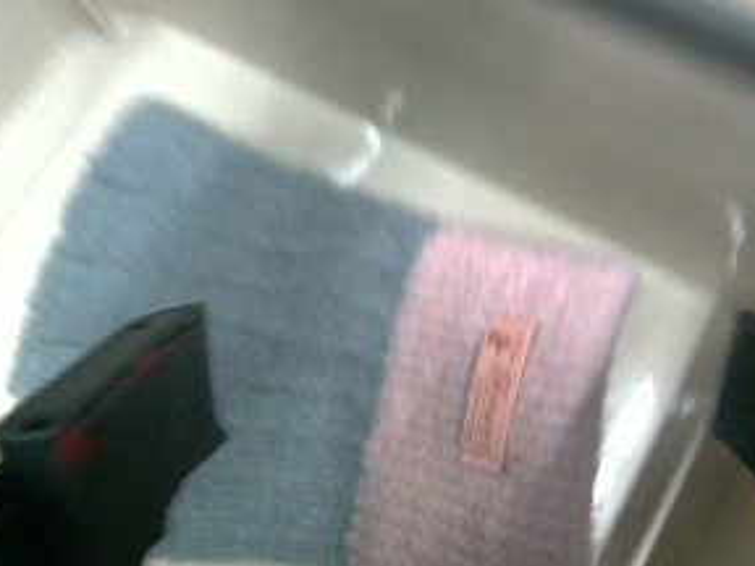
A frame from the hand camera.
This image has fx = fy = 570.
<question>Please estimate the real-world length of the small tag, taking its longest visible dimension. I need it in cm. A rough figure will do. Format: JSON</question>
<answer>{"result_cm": 3}</answer>
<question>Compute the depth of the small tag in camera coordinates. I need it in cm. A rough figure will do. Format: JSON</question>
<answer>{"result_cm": 12}</answer>
